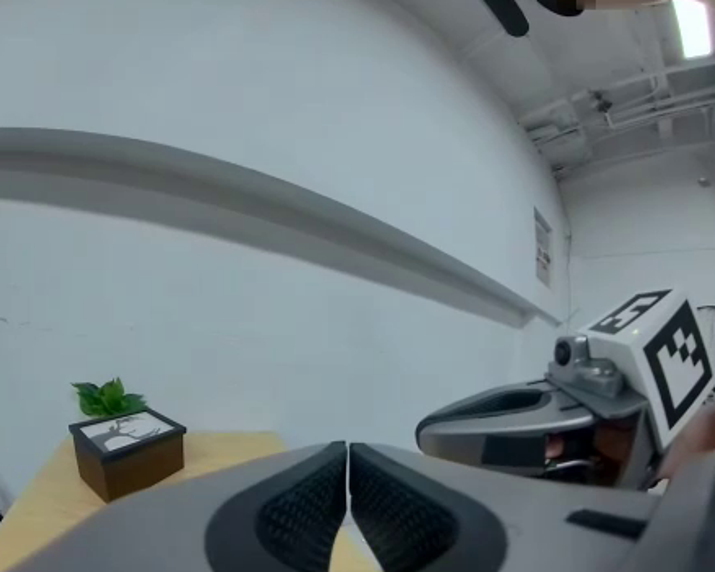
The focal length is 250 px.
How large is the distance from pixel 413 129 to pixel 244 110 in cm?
69.7

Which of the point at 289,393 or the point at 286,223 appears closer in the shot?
the point at 289,393

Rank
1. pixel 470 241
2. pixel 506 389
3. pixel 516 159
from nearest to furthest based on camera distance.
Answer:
1. pixel 506 389
2. pixel 470 241
3. pixel 516 159

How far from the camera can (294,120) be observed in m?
0.689

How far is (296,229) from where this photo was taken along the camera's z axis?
82.2 centimetres

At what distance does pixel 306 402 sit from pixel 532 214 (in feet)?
6.599

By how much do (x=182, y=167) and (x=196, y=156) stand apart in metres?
0.091

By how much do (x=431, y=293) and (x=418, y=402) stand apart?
0.526 m

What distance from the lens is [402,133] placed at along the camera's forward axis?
37.18 inches

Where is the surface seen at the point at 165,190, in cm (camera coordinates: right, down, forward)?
(-56.0, -30.2, 60.6)

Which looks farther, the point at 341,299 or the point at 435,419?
the point at 341,299

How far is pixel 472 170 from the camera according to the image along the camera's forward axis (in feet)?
3.980

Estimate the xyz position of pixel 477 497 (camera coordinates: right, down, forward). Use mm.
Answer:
(34, 56, 49)

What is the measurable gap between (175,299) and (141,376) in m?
0.243

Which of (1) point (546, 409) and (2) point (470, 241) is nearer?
(1) point (546, 409)

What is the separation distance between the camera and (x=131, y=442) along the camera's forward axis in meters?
0.297

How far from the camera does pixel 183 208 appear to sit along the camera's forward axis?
63.4cm

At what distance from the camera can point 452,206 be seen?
3.484 ft

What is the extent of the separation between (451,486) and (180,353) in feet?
2.508

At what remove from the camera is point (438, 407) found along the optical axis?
113.7 centimetres

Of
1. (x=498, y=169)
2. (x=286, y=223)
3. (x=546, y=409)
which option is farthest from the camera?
(x=498, y=169)

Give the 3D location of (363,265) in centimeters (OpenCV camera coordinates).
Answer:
(2.2, -8.0, 95.6)

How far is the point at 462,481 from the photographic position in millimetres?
58
